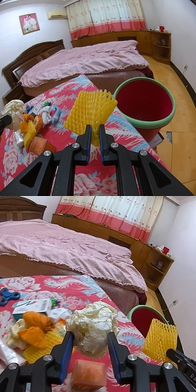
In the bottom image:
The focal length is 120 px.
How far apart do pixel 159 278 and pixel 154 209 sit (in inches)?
76.03

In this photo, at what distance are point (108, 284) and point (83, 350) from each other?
2.284 feet

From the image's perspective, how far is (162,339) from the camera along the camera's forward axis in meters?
0.20

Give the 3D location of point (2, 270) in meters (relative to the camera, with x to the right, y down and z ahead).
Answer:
(-0.857, -0.238, 0.832)

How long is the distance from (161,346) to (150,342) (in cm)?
2.6

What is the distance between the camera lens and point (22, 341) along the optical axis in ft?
0.57

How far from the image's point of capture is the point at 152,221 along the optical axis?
2.55 m

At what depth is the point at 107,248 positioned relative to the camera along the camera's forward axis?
149.0 cm

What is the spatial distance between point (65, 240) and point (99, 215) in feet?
7.04

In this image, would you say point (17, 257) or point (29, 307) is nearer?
point (29, 307)

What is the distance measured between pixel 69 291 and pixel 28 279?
15.6cm

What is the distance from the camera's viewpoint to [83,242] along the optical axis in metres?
1.42

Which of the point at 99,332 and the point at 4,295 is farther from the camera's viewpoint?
the point at 4,295

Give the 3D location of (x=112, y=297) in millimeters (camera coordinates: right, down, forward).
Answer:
(95, 23, 793)

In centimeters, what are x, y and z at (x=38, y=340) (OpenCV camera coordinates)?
(-9.7, 7.7, 17.2)

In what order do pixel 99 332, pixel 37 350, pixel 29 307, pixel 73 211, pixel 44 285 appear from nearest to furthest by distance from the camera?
pixel 99 332, pixel 37 350, pixel 29 307, pixel 44 285, pixel 73 211

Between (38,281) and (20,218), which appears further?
(20,218)

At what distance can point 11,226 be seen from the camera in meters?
1.15

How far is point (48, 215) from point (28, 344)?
339.9 cm

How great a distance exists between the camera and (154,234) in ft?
8.98

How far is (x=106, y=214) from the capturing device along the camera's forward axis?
2754 millimetres

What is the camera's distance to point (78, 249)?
3.547 feet

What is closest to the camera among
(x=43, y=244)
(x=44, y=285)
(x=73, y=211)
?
(x=44, y=285)
